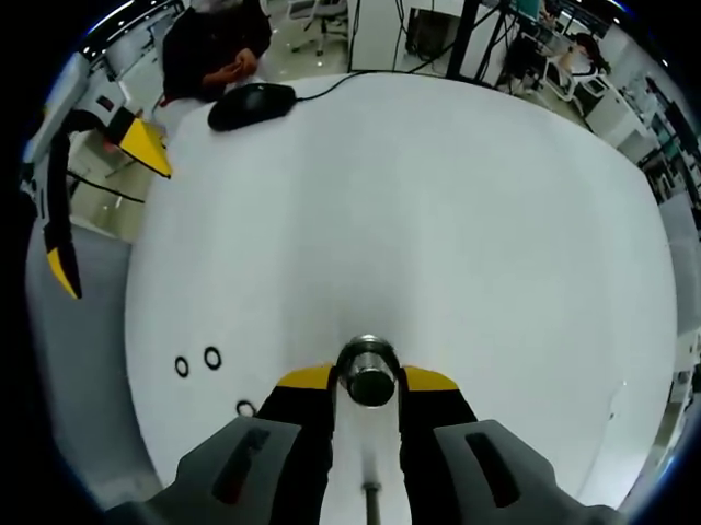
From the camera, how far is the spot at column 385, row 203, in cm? About 17.5 centimetres from the camera.
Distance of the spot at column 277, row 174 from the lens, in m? I'd say 0.185 metres.
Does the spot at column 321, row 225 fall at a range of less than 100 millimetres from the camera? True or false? False
